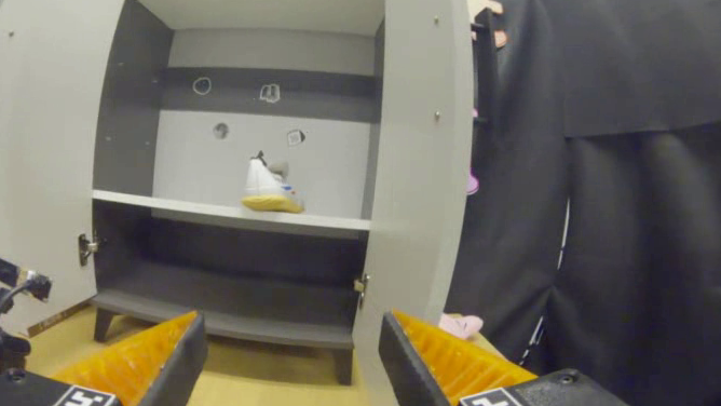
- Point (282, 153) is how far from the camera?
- 29.1 in
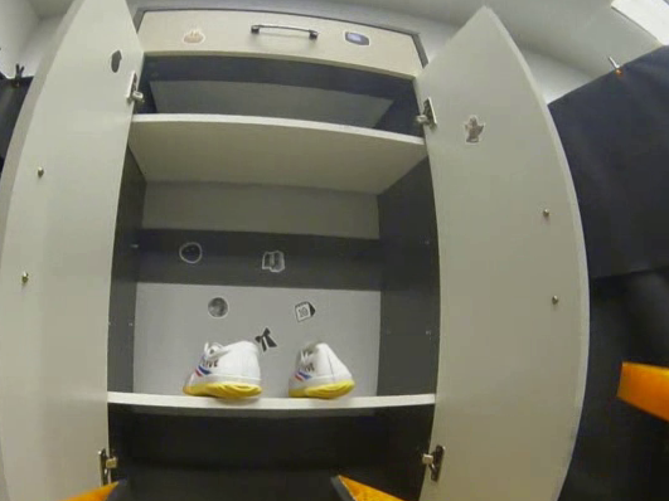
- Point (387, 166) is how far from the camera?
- 27.6 in
